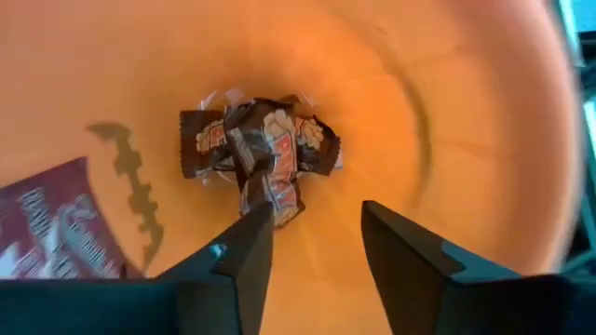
[request] Break down the path from the hand to the red packet into its three gripper-frame parts. (Unit: cm)
[reply] left by 9.0 cm, down by 0.5 cm, back by 1.1 cm
[request] How far off are the gripper fingertips from the dark brown candy bar at (318,149) (cm)?
[reply] 8.0 cm
